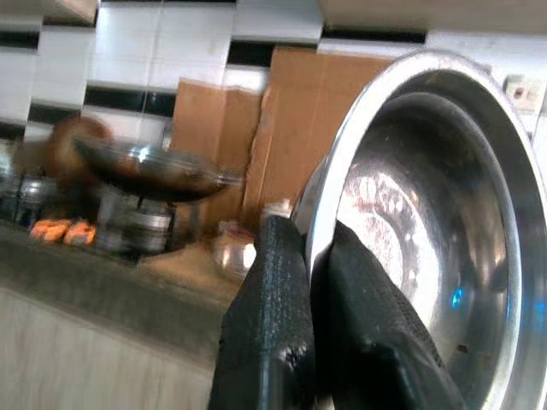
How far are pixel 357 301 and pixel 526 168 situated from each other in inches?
5.80

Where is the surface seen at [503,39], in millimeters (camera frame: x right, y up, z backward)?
(569, 400, -857)

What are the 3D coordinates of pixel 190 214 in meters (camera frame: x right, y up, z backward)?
(-0.206, -0.034, -0.848)

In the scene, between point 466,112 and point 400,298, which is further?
point 466,112

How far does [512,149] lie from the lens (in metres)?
0.16

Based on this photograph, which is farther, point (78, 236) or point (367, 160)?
point (78, 236)

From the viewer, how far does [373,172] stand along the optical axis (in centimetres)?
15.5

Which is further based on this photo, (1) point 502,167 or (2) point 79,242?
(2) point 79,242

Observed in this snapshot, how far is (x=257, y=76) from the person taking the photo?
1009 millimetres

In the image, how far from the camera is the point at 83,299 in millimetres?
502

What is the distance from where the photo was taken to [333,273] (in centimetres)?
7.2

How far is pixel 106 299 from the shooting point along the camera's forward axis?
487 millimetres

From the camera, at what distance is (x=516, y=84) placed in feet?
2.79

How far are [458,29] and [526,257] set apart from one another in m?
0.93

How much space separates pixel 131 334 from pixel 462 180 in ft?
1.52

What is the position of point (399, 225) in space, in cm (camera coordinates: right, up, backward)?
(6.0, -1.2, -16.7)

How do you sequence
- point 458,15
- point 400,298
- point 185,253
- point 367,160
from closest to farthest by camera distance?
point 400,298 → point 367,160 → point 185,253 → point 458,15

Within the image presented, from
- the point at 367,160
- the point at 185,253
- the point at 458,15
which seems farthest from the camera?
the point at 458,15

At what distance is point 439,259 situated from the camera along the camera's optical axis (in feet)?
0.58

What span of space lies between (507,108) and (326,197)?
120 mm

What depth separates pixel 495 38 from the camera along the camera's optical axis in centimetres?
86.1

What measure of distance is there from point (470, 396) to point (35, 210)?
0.94 metres

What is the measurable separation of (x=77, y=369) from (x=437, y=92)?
599mm
